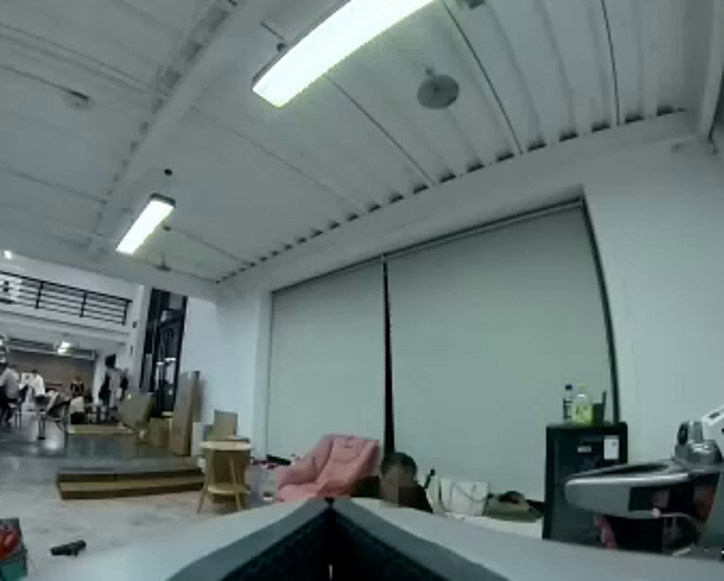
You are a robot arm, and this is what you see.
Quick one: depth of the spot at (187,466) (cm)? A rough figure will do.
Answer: 337 cm
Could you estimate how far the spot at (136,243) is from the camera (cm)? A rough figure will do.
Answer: 259 cm
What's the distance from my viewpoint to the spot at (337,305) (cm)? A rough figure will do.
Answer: 341 cm
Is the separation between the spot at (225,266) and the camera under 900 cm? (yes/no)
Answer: Yes
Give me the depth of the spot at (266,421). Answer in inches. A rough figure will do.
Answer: 141 in
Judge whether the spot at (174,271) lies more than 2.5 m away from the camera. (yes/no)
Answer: Yes
